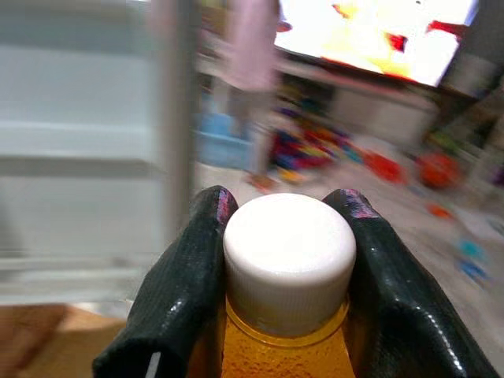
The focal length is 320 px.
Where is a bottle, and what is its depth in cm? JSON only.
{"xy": [287, 330], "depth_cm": 6.8}
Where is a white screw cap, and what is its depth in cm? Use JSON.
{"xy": [289, 251], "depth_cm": 6.4}
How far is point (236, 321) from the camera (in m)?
0.07
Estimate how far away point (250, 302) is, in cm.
6.6
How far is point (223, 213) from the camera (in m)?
0.08
